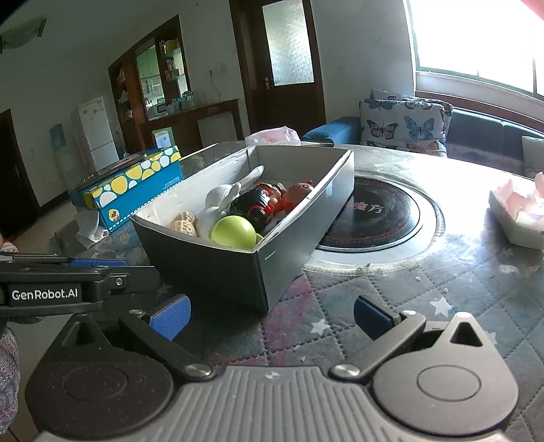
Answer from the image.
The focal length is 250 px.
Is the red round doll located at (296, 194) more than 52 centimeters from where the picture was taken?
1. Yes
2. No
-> 2
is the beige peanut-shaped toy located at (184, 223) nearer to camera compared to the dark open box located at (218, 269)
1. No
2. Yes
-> 1
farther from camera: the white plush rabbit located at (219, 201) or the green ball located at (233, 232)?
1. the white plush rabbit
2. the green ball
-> 1
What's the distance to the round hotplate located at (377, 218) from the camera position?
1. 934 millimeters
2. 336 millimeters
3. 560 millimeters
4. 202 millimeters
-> 2
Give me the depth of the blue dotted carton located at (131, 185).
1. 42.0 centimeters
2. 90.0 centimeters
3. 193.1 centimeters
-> 1
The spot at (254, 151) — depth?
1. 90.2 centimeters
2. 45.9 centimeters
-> 2
